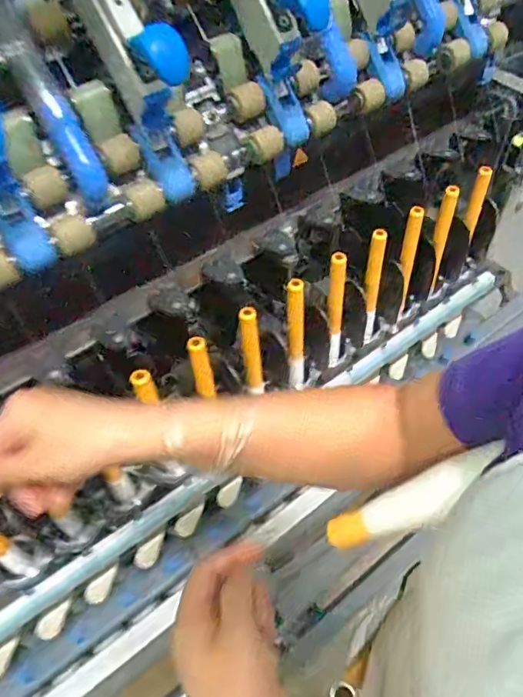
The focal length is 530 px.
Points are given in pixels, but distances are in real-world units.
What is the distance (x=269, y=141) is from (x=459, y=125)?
31.3 centimetres

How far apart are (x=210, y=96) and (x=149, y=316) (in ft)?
0.736

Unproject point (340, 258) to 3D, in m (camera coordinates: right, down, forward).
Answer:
(0.096, -0.110, 0.649)

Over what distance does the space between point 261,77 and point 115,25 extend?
151mm

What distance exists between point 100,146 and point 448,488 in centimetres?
37.9

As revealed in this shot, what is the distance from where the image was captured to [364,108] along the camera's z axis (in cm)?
56.6

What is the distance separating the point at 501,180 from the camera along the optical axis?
91.1 centimetres

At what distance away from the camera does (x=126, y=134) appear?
46.3 centimetres

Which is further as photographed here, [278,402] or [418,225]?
[418,225]

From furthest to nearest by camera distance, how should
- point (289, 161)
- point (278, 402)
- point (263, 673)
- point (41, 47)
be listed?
point (289, 161)
point (41, 47)
point (278, 402)
point (263, 673)

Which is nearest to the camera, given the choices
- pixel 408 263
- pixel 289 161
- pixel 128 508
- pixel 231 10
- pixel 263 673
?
pixel 263 673

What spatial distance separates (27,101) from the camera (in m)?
0.429

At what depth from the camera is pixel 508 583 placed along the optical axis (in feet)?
0.775

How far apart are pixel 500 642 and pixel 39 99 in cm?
47.3

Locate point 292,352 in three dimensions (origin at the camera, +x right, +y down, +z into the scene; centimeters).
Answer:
(4.1, 0.6, 71.1)

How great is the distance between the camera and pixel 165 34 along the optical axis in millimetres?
377

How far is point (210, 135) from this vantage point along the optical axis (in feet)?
1.678

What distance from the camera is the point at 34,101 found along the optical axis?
429 millimetres

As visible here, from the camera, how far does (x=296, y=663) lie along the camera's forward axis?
1146 mm

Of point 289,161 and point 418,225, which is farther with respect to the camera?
point 418,225

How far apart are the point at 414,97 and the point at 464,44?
0.258 feet

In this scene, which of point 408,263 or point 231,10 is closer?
point 231,10

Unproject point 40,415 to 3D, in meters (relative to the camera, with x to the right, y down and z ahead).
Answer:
(-0.148, 0.045, 0.358)
